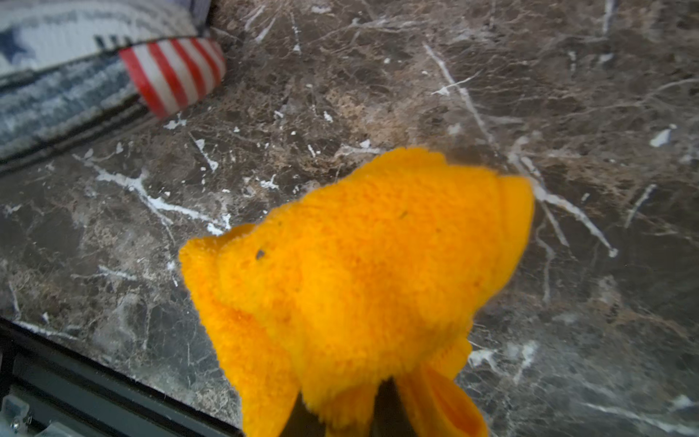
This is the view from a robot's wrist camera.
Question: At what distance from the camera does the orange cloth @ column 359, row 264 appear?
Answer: 61 millimeters.

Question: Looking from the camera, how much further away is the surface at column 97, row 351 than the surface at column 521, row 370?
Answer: 78 millimeters.

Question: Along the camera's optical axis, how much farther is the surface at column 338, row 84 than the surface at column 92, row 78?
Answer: 116 millimeters.

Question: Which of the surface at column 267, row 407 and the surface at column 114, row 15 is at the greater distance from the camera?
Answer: The surface at column 267, row 407.

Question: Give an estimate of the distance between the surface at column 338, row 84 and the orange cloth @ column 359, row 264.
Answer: 164 millimeters.

